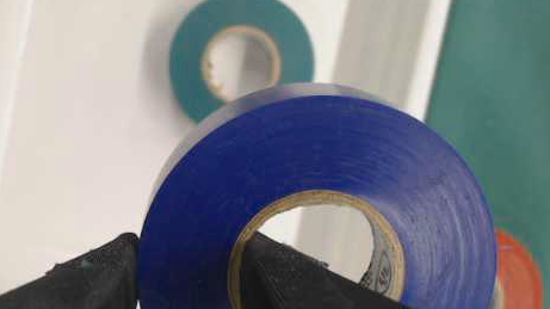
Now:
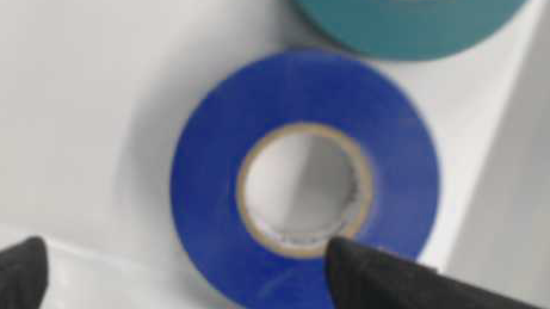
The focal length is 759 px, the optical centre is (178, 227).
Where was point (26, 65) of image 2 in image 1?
[37, 152]
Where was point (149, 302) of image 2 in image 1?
hidden
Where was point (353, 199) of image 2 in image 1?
hidden
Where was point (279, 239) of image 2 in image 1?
hidden
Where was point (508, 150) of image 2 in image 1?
hidden
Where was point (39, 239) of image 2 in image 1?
moved
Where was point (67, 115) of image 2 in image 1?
[61, 179]
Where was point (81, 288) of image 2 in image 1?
hidden
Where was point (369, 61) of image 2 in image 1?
hidden
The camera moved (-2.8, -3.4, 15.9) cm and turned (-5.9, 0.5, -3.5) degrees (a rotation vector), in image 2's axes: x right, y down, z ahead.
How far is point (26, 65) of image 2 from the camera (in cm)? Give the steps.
Match in image 1: (37, 152)
Lens distortion: small
With the camera's turn undone = (37, 152) rotated by (5.9, -0.5, 3.5) degrees = (35, 63)
Shift in x = 35 − 26 = 9 px, too small to triangulate
Estimated depth ≈ 22.2 cm
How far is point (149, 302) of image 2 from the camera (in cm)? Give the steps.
Match in image 1: hidden, so can't triangulate
Estimated depth ≈ 23.0 cm
